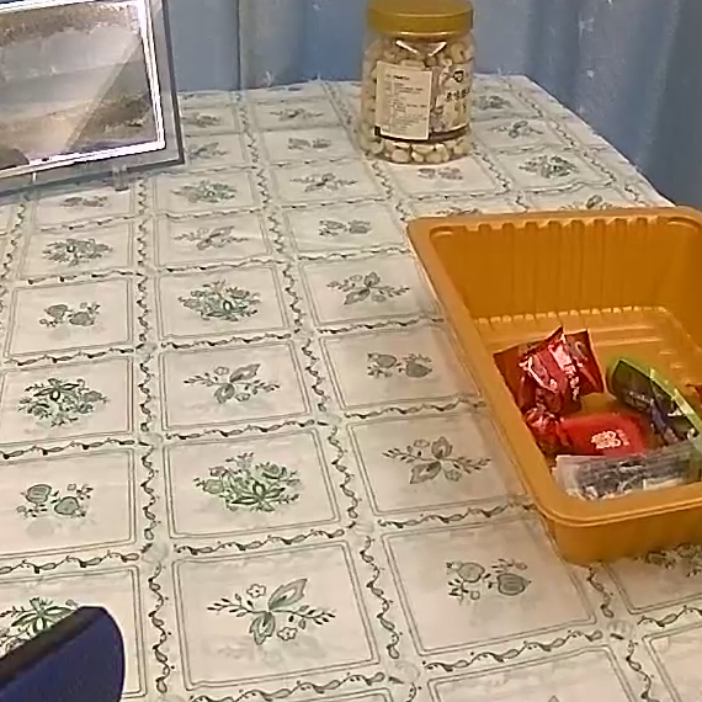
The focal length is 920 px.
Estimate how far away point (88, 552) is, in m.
0.41
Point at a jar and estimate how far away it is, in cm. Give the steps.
Pixel: (419, 54)
Edge pixels: (362, 73), (470, 79)
Apparent size = √((470 − 362)² + (79 − 73)²) = 108 px
True size ≈ 9.4 cm
Distance from the camera = focal length × true size / apparent size = 920 × 9.4 / 108 = 80.1 cm
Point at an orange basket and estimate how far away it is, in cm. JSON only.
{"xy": [658, 282], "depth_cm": 61.9}
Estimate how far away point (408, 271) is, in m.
0.64
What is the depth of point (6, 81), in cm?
66.3
